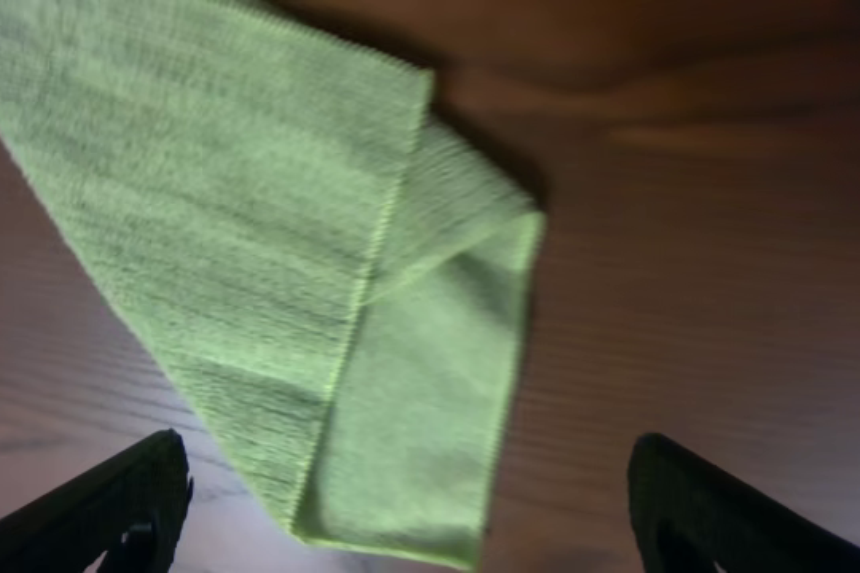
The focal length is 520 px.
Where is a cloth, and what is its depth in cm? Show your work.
Pixel: (301, 239)
Edges: (131, 329), (427, 103)
Size in the image = √((427 - 131)² + (329 - 103)²) = 372 px
True size ≈ 16.6 cm
Distance = focal length × true size / size in the image = 520 × 16.6 / 372 = 23.2 cm
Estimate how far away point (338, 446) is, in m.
0.239
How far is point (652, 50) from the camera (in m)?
0.194
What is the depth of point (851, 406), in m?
0.214
